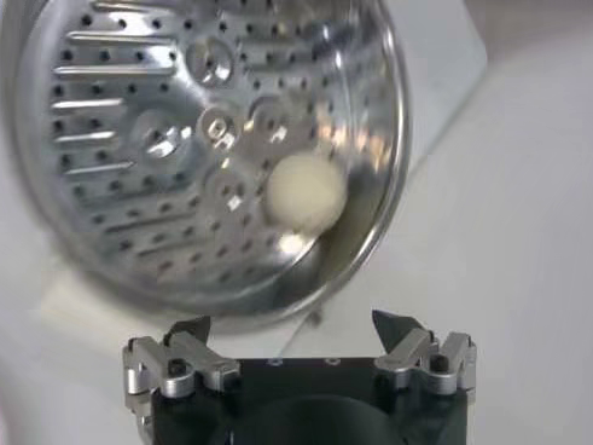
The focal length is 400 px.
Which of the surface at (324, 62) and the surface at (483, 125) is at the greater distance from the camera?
The surface at (483, 125).
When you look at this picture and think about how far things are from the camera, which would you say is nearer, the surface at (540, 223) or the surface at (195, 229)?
The surface at (195, 229).
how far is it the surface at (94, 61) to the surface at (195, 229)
14.4 centimeters.
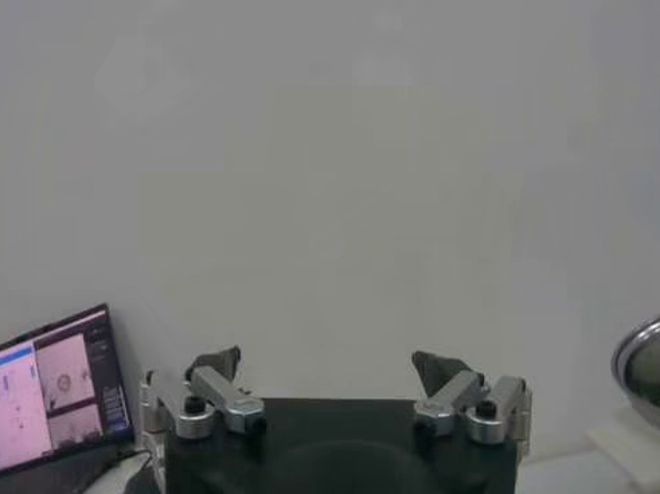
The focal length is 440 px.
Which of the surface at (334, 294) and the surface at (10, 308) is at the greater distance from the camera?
The surface at (10, 308).
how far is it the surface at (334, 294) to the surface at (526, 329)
28.5 centimeters.
